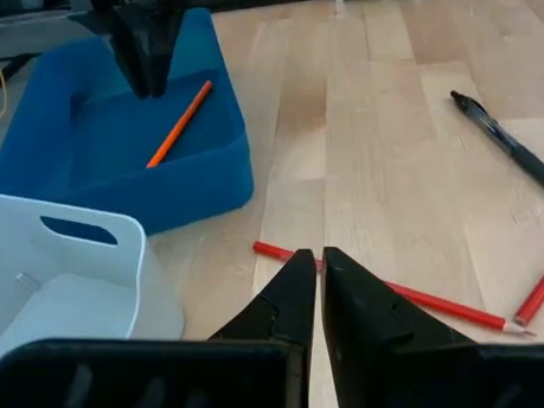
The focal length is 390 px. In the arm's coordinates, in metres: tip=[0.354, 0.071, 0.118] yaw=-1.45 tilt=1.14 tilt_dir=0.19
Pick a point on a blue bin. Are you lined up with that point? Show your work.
Blue bin: at (85, 135)
Spot straight below the gripper: (343, 405)
Gap right in the image ~ -0.239 m
Gap up in the image ~ 0.268 m
Image right, in the arm's axes = (cos(yaw), sin(yaw)) = (cos(-1.45), sin(-1.45)) = (0.121, -0.993)
Image up, in the arm's axes = (-sin(yaw), cos(yaw)) = (0.993, 0.121)
Move = gap right * image right + gap up * image up = -0.239 * (0.121, -0.993) + 0.268 * (0.993, 0.121) = (0.237, 0.270) m
New position = tip + move = (0.354, 0.071) + (0.237, 0.270) = (0.591, 0.341) m
Distance to move = sqrt(0.237**2 + 0.270**2) = 0.359 m
Lined up (within 0.02 m)? 0.359 >= 0.02, so no
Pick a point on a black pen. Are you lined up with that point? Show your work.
Black pen: at (471, 107)
Spot straight below the gripper: (343, 405)
Gap right in the image ~ 0.135 m
Gap up in the image ~ 0.223 m
Image right, in the arm's axes = (cos(yaw), sin(yaw)) = (cos(-1.45), sin(-1.45)) = (0.121, -0.993)
Image up, in the arm's axes = (-sin(yaw), cos(yaw)) = (0.993, 0.121)
Move = gap right * image right + gap up * image up = 0.135 * (0.121, -0.993) + 0.223 * (0.993, 0.121) = (0.238, -0.107) m
New position = tip + move = (0.354, 0.071) + (0.238, -0.107) = (0.592, -0.036) m
Distance to move = sqrt(0.238**2 + (-0.107)**2) = 0.261 m
Lined up (within 0.02 m)? 0.261 >= 0.02, so no
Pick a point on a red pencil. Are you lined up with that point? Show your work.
Red pencil: at (536, 297)
Spot straight below the gripper: (343, 405)
Gap right in the image ~ 0.115 m
Gap up in the image ~ 0.049 m
Image right, in the arm's axes = (cos(yaw), sin(yaw)) = (cos(-1.45), sin(-1.45)) = (0.121, -0.993)
Image up, in the arm's axes = (-sin(yaw), cos(yaw)) = (0.993, 0.121)
Move = gap right * image right + gap up * image up = 0.115 * (0.121, -0.993) + 0.049 * (0.993, 0.121) = (0.063, -0.108) m
New position = tip + move = (0.354, 0.071) + (0.063, -0.108) = (0.417, -0.037) m
Distance to move = sqrt(0.063**2 + (-0.108)**2) = 0.125 m
Lined up (within 0.02 m)? 0.125 >= 0.02, so no
